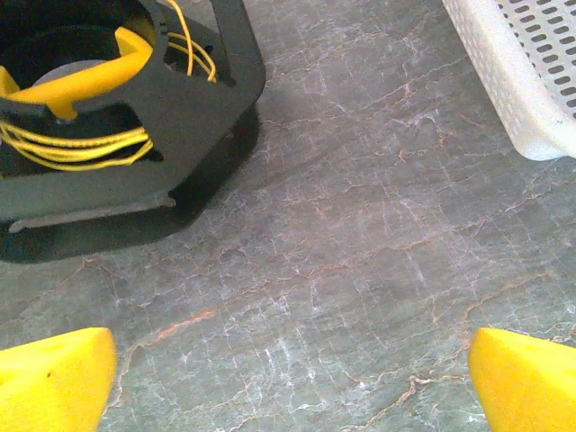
Does point [417, 351] appear deeper in the image than point [117, 392]?
(A) Yes
(B) No
-> (B) No
So how far away from us is point [240, 304] in this picture?
(A) 274 mm
(B) 546 mm
-> (A) 274 mm
What's the distance to point [332, 419] from the camera position?
(A) 169 mm
(B) 240 mm
(C) 119 mm
(D) 341 mm
-> (B) 240 mm
Under 490 mm from the camera, point [304, 227]?
(A) Yes
(B) No
-> (A) Yes
Give me the depth of point [356, 393].
(A) 151 mm
(B) 240 mm
-> (B) 240 mm
